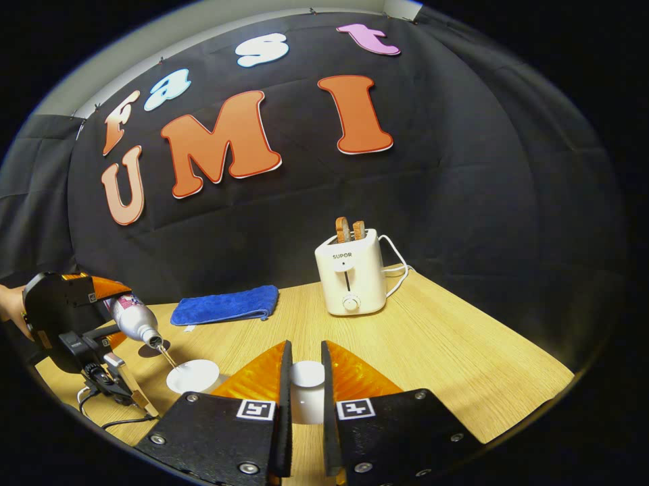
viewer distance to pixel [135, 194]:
55.7 centimetres
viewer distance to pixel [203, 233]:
61.2 centimetres
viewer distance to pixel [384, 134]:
51.6 centimetres
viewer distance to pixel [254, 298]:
57.0 centimetres
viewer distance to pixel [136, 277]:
63.3 centimetres
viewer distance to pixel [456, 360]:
20.7 centimetres
